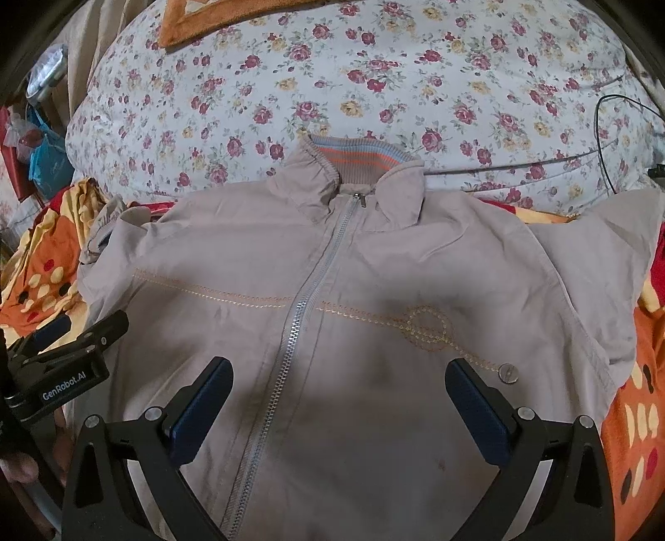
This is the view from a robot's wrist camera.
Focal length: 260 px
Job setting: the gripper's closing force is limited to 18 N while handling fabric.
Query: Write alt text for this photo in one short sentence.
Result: A zipped taupe jacket lies spread out in front of a bundle covered in floral fabric, with gripper fingers on either side.
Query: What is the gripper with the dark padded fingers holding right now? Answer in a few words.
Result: Nothing visible
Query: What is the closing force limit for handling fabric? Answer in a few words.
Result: 18 N
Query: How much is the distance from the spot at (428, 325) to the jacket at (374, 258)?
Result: 7.6cm
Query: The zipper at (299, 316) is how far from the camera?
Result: 17.7cm
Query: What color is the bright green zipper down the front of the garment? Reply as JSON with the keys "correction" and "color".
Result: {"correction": "The zipper is not bright green", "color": "silvery grey"}
